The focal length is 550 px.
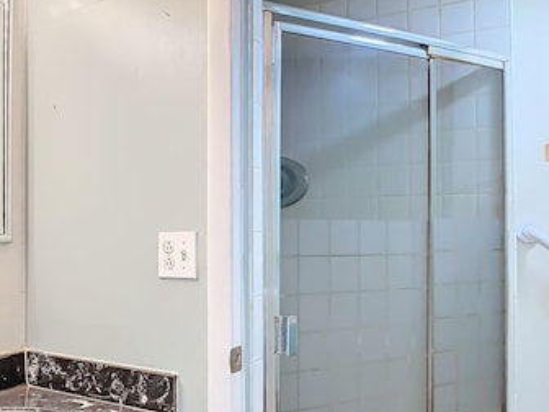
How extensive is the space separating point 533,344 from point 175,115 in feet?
5.50

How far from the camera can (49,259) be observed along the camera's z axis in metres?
1.46

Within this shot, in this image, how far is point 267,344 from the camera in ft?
5.17

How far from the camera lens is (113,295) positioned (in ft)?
4.45

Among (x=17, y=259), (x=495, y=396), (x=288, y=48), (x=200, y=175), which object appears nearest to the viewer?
(x=200, y=175)

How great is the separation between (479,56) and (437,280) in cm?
88

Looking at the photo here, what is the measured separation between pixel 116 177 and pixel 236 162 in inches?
12.8

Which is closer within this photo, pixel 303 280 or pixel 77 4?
pixel 77 4

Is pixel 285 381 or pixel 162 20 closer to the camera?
pixel 162 20

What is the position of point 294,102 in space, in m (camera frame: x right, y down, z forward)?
(0.06, -0.36, 1.96)

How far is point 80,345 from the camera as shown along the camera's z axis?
1.39 m

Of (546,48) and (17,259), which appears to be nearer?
(17,259)

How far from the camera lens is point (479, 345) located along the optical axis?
7.27 ft

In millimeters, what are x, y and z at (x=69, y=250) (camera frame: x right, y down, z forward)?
(-556, 122, 1429)

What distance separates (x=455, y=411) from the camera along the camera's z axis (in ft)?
7.18

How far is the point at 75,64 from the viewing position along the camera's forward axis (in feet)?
4.76

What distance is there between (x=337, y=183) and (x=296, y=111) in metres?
0.37

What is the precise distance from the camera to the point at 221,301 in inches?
48.4

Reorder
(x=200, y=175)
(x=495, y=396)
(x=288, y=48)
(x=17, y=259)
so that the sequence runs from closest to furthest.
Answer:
(x=200, y=175), (x=17, y=259), (x=288, y=48), (x=495, y=396)

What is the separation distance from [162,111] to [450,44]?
4.32 ft

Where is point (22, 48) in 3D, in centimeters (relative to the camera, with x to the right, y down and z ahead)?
(-72, -45, 154)

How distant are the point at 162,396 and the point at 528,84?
185 cm

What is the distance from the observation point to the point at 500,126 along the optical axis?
228 centimetres
